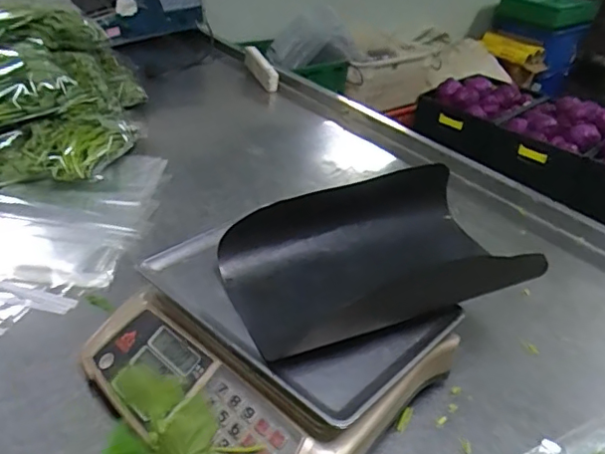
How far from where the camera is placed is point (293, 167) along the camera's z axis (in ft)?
3.92

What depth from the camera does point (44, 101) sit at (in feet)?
3.38

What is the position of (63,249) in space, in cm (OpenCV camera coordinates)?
(-37.3, 3.5, 86.8)

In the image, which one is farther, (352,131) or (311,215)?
(352,131)

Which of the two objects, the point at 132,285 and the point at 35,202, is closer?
the point at 132,285

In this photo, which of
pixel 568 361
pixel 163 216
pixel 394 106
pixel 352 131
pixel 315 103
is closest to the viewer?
pixel 568 361

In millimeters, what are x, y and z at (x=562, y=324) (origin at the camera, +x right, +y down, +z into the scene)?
(392, 146, 840)

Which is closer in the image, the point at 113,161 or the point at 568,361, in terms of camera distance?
the point at 568,361

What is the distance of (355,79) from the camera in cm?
260.2

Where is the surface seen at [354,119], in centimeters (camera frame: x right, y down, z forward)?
(12.9, -26.5, 138.0)

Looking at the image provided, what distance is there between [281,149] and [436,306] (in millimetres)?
714

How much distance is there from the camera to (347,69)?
8.263 feet

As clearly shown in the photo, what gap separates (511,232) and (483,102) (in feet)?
5.49

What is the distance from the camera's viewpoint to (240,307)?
0.66m

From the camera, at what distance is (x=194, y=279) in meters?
0.68

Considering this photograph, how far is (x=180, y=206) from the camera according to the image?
1.02m

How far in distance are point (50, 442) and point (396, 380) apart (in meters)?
0.38

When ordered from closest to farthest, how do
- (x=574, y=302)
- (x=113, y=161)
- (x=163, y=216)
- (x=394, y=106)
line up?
(x=574, y=302)
(x=163, y=216)
(x=113, y=161)
(x=394, y=106)

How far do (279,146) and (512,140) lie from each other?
4.700 ft

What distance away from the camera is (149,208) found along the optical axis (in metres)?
0.99

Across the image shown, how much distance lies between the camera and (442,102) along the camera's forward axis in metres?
2.61

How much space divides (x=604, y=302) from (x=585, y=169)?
4.671 ft

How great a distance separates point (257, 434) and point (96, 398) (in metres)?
0.21
